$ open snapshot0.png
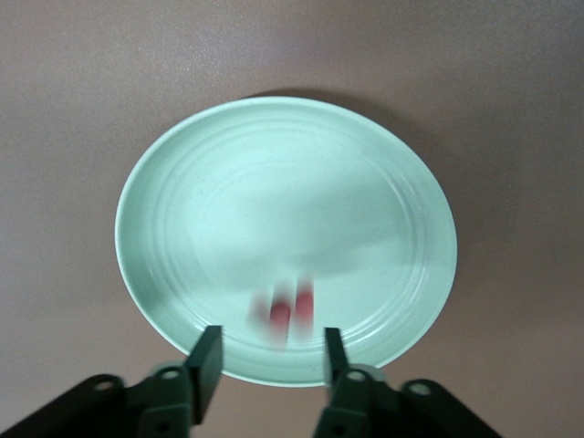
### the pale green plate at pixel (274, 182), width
The pale green plate at pixel (274, 182) is roughly 0.195 m across.

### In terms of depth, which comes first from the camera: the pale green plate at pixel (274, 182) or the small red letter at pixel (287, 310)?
Between the pale green plate at pixel (274, 182) and the small red letter at pixel (287, 310), the one closer to the camera is the pale green plate.

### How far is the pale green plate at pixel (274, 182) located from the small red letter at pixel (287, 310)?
In the real scene, the pale green plate at pixel (274, 182) and the small red letter at pixel (287, 310) are separated by 0.093 m, point to point.

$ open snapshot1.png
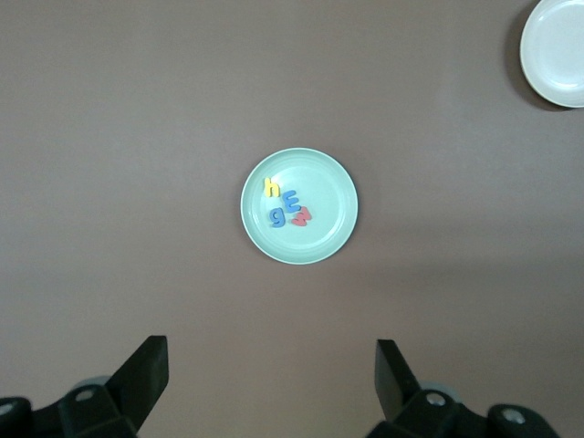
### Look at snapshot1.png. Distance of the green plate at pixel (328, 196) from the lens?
The depth of the green plate at pixel (328, 196) is 0.620 m.

